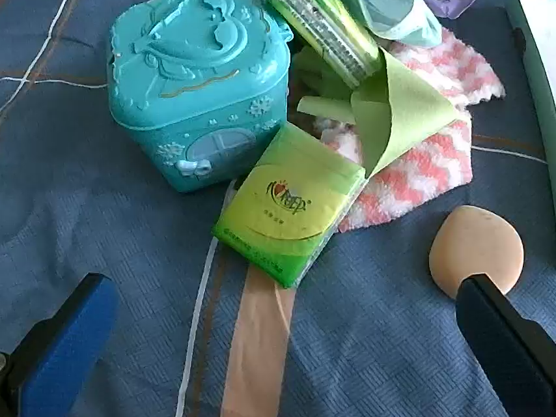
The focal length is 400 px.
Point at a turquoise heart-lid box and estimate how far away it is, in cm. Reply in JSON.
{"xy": [195, 75], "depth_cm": 15.5}
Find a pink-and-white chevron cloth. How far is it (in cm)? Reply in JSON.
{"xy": [424, 171], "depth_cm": 18.8}
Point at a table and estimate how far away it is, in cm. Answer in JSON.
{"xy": [131, 367], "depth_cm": 16.6}
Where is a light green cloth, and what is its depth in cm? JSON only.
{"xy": [406, 115], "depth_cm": 14.9}
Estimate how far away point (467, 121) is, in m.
0.206
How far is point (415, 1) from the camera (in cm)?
16.7
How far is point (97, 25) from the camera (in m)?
0.296
